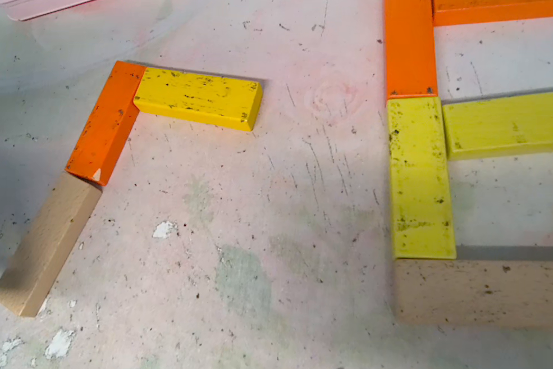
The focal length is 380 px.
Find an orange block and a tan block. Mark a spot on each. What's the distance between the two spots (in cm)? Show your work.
Orange block: pixel (106, 121), depth ≈ 27.7 cm
Tan block: pixel (47, 246), depth ≈ 25.3 cm
Offset across the image ≈ 8.7 cm
Depth offset = 27.7 - 25.3 = 2.4 cm
Straight-line distance = √(offset across the image² + depth offset²) = √(8.7² + 2.4²) = 9.0 cm
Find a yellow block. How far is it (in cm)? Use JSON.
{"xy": [200, 98], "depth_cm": 26.4}
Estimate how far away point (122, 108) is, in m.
0.278
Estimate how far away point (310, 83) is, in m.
0.263
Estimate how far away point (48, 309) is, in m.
0.253
